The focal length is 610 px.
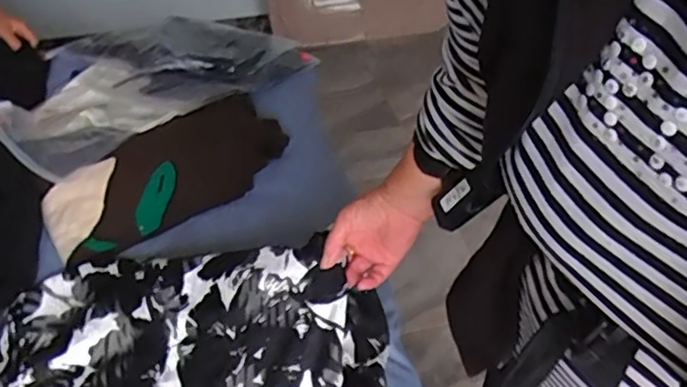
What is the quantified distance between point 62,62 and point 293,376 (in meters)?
0.902

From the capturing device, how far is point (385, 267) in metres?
0.652

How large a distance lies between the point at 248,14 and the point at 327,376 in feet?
6.580

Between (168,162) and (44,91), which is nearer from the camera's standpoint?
(168,162)

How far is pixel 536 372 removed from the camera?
382 millimetres

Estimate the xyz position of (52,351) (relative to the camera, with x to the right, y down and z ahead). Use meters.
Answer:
(-0.345, 0.187, 0.722)

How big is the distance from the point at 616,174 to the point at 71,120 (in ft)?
3.207

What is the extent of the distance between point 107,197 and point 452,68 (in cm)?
60.6

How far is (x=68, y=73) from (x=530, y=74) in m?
1.136

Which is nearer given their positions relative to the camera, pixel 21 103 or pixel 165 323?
pixel 165 323

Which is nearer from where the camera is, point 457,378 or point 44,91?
point 44,91

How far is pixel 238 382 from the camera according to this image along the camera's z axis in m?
0.633

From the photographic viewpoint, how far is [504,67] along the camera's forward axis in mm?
292

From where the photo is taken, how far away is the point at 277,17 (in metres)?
2.448

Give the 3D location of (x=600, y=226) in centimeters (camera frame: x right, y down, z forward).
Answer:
(11.7, 1.5, 27.7)

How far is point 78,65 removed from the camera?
1.217 metres

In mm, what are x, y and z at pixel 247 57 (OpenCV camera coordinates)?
(-192, -273, 1219)

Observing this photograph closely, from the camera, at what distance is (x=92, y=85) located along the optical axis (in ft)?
3.784

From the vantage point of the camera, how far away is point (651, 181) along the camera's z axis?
24.5 centimetres

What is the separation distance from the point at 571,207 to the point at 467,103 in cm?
20.8

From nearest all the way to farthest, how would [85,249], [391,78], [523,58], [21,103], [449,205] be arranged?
[523,58] → [449,205] → [85,249] → [21,103] → [391,78]

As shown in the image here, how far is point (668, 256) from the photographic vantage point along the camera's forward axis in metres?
0.254

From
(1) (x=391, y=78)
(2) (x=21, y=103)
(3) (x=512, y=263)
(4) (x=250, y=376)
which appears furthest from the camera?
(1) (x=391, y=78)
